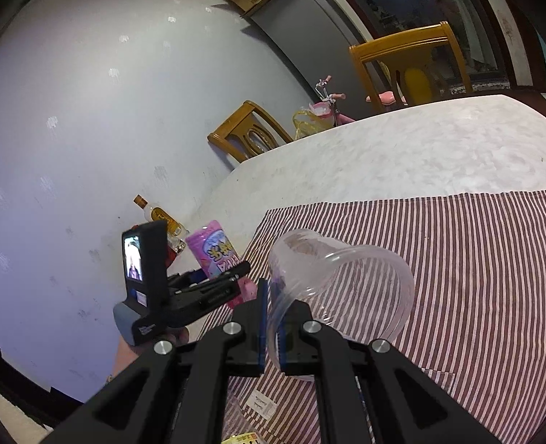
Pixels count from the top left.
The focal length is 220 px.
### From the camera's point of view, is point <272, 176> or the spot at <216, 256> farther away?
Point <272, 176>

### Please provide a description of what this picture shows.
A wide-angle view shows a black gripper device with translucent curved parts above a table with a striped covering, with chairs and various items around it.

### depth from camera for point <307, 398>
0.200m

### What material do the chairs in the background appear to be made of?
The chairs appear to be made of wood.

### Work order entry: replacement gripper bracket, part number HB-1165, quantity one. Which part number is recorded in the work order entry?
HB-1165

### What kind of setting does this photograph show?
It shows an indoor room with a table and chairs.

